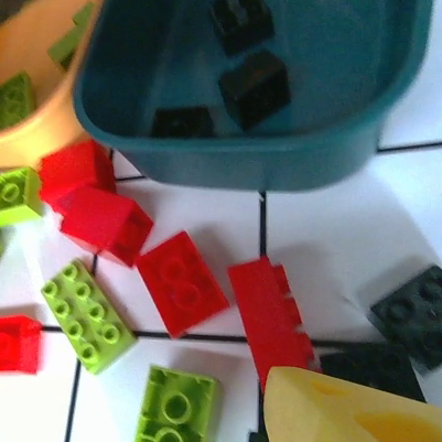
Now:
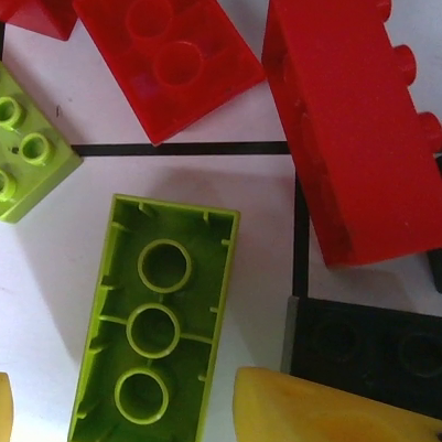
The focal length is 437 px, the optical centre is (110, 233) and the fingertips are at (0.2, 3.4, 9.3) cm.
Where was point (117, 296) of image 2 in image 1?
[151, 424]
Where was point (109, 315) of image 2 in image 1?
[146, 435]
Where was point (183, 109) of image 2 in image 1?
[190, 319]
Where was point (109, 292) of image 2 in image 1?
[147, 421]
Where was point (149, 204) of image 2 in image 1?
[168, 372]
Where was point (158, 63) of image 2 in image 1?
[176, 294]
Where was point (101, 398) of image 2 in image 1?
out of view
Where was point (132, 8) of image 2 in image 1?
[164, 264]
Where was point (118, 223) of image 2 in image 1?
[152, 381]
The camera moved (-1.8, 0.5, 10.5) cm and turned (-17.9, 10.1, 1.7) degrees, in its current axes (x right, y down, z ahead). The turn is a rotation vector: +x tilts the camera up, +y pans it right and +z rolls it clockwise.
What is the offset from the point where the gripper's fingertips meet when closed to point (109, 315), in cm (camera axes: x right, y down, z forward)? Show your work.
Match in image 1: (146, 435)
Lens distortion: small
Corrected for the turn = (146, 435) rotated by (17.9, -10.1, -1.7) degrees = (72, 286)
Disparity in x = 72 − 109 = -37 px
Pixels from centre = 72 − 110 = -38 px
Depth = (focal length × move right − pixels from centre × move ahead) / disparity = (437 × (-1.8) − (-38) × 10.5) / (-37) = (-786.6 − (-399)) / (-37) = -387.6 / (-37) = 10.5 cm
Right of the camera = (x − centre x) × depth / focal length = (109 − 110) × 10.5 / 437 = 0.0 cm
Down from the camera = (y − centre y) × depth / focal length = (315 − 233) × 10.5 / 437 = 2.0 cm
Offset = (right, down, depth) − fingertips = (0.0, 2.0, 10.5) − (0.2, 3.4, 9.3) = (-0.2, -1.4, 1.2) cm
Is that point where the fingertips would close? no
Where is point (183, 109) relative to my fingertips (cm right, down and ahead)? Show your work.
Match in image 1: (190, 319)
Lens distortion: small
Corrected for the turn = (190, 319) rotated by (17.9, -10.1, -1.7) degrees = (111, 179)
Disparity in x = 111 − 183 = -72 px
Pixels from centre = 111 − 110 = 1 px
Depth = (focal length × move right − pixels from centre × move ahead) / disparity = (437 × (-1.8) − 1 × 10.5) / (-72) = (-786.6 − 10.5) / (-72) = -797.1 / (-72) = 11.1 cm
Right of the camera = (x − centre x) × depth / focal length = (183 − 110) × 11.1 / 437 = 1.9 cm
Down from the camera = (y − centre y) × depth / focal length = (109 − 233) × 11.1 / 437 = -3.1 cm
Offset = (right, down, depth) − fingertips = (1.9, -3.1, 11.1) − (0.2, 3.4, 9.3) = (1.7, -6.5, 1.8) cm
Is that point where the fingertips would close? no
